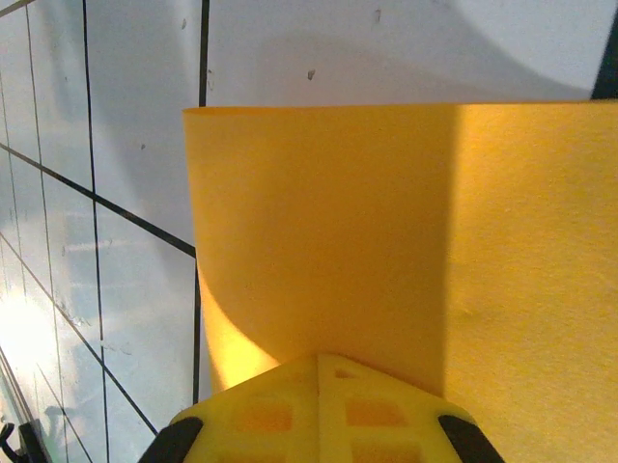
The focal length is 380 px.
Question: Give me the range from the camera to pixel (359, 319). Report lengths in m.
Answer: 0.080m

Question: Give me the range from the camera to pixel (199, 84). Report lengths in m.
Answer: 0.116m

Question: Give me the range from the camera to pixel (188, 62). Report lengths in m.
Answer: 0.118m

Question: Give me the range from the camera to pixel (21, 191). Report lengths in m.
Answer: 0.310m

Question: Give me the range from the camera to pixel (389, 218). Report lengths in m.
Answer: 0.070m

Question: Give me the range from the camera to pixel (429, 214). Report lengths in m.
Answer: 0.065m

